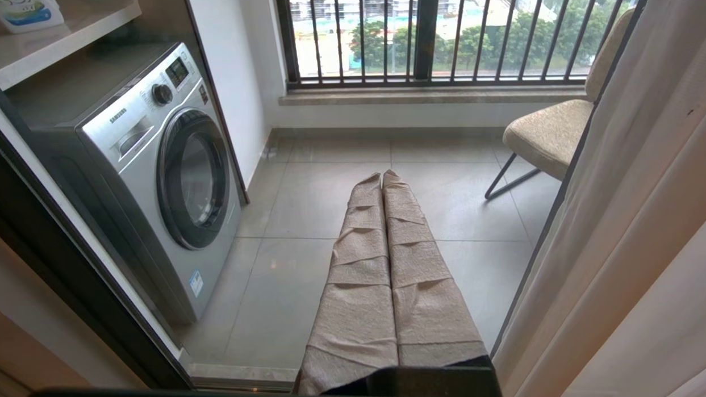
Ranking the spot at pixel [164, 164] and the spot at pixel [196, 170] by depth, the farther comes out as the spot at pixel [196, 170].
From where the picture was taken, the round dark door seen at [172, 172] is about 1.10 m away.
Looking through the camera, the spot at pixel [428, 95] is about 2.07 m away.
